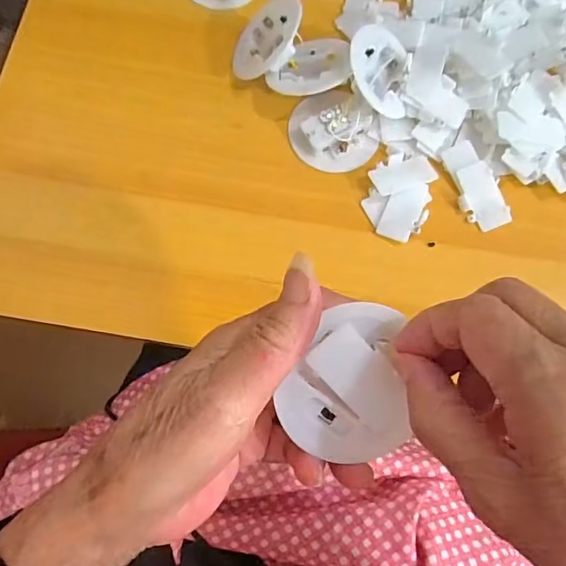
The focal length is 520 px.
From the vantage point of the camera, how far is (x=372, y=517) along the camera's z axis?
0.30 metres

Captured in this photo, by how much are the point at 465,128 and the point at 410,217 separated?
84 millimetres

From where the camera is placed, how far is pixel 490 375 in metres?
0.16

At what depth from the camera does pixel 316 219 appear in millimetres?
367

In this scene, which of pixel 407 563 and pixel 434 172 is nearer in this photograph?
pixel 407 563

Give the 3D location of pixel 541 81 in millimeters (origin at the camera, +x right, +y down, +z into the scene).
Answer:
(182, -142, 363)

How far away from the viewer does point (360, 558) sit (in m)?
0.30

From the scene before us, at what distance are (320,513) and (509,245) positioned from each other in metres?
0.22

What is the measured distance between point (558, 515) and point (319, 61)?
1.097 ft

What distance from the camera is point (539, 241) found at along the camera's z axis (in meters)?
0.36

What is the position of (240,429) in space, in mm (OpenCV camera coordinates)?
(-15, 50, 176)

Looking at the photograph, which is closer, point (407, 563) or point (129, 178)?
point (407, 563)

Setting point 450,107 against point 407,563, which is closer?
point 407,563

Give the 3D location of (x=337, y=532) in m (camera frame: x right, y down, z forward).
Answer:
(0.032, 0.148, 0.306)

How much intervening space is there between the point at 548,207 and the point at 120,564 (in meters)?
0.34

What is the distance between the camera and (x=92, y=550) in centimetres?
18.0

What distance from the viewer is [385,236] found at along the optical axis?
36.0cm

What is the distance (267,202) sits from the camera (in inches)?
14.59

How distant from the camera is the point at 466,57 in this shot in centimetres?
37.3

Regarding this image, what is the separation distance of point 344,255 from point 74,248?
184 mm

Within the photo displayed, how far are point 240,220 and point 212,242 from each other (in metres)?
0.03
